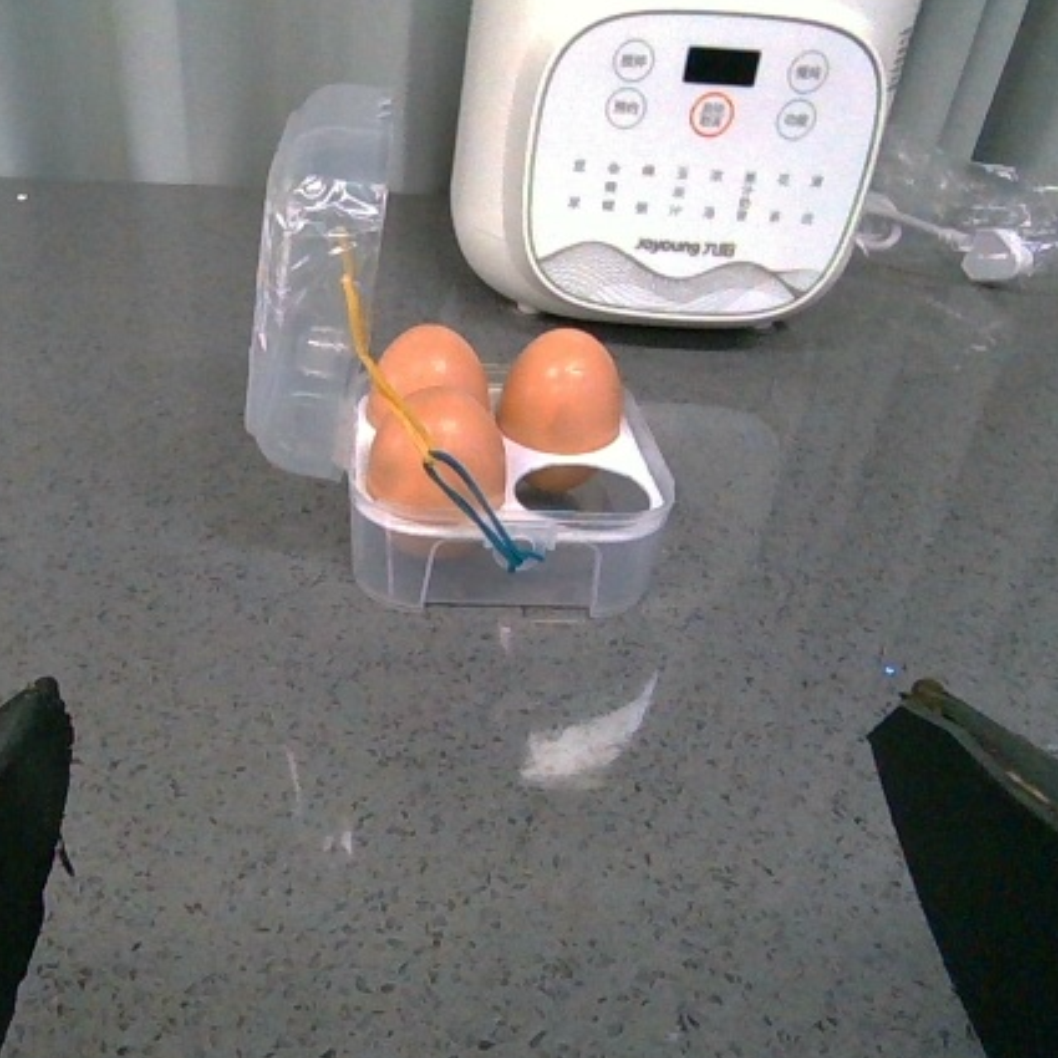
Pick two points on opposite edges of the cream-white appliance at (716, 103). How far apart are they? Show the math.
True span ~ 19.0 cm
Edges: (463, 87), (885, 115)
Span in the image = sqrt((885 - 463)**2 + (115 - 87)**2) = 423 px
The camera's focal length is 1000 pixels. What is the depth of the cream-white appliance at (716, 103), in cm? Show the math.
Distance = focal length * true span / span in the image = 1000 * 19.0 / 423 = 44.9 cm
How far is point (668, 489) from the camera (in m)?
0.309
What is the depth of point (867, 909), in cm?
22.6
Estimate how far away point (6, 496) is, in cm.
35.5
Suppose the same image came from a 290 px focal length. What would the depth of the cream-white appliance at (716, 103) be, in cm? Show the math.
Distance = focal length * true span / span in the image = 290 * 19.0 / 423 = 13.0 cm
